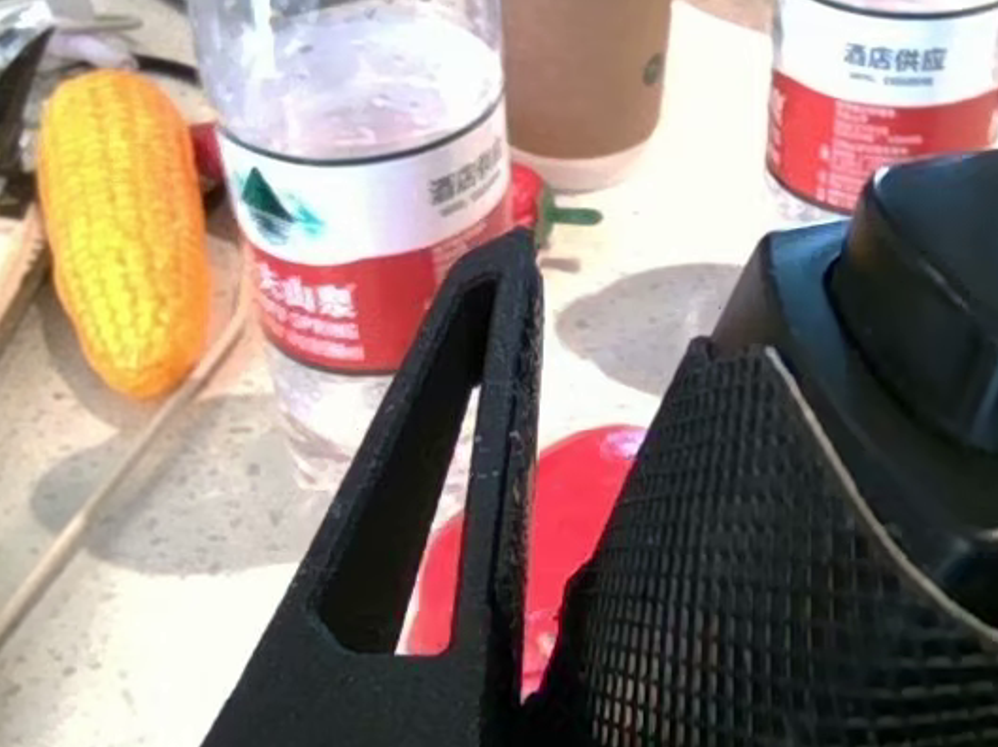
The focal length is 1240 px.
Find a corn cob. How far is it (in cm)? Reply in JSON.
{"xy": [119, 223], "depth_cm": 36.1}
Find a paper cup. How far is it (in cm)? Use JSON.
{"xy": [580, 21], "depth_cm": 39.7}
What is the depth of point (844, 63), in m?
0.30
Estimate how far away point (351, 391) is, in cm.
28.2
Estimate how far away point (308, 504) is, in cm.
32.9
